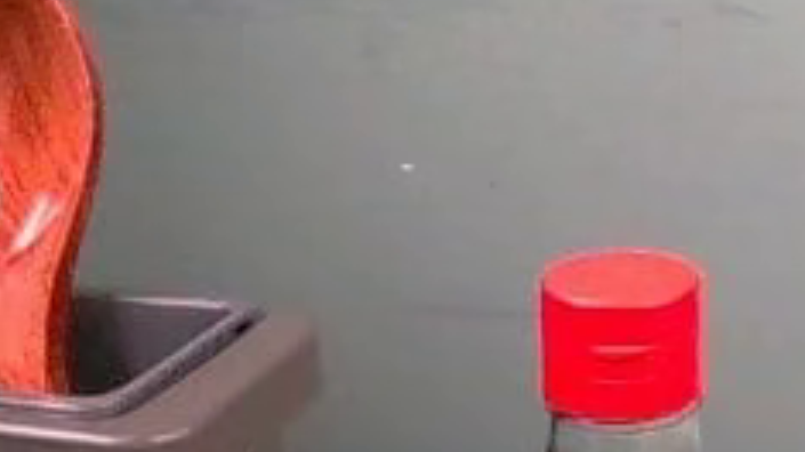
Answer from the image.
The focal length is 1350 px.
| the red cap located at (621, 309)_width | 3 centimeters |
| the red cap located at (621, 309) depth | 24 centimeters |
